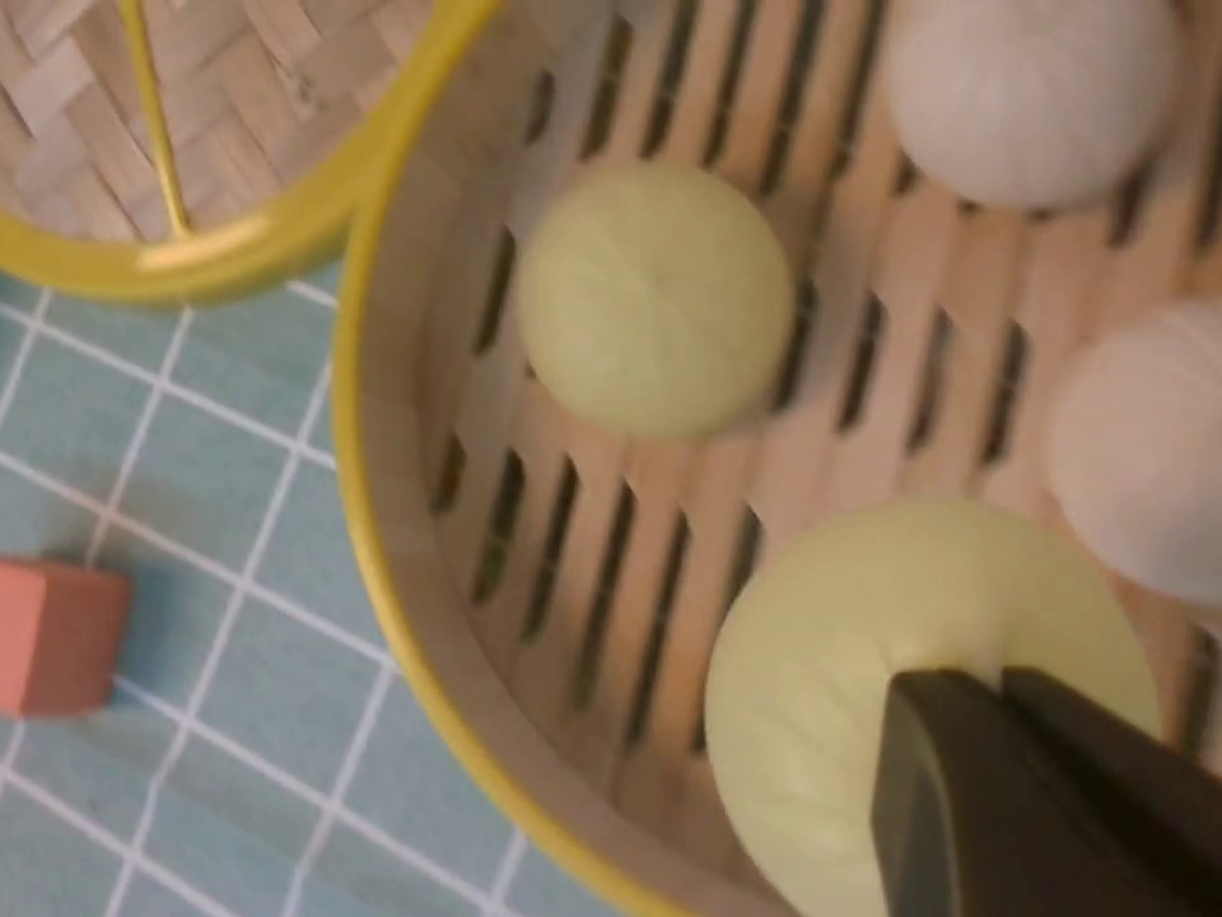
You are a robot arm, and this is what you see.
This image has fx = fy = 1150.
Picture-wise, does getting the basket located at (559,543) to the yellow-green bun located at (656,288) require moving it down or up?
up
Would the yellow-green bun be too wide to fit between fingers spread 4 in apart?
no
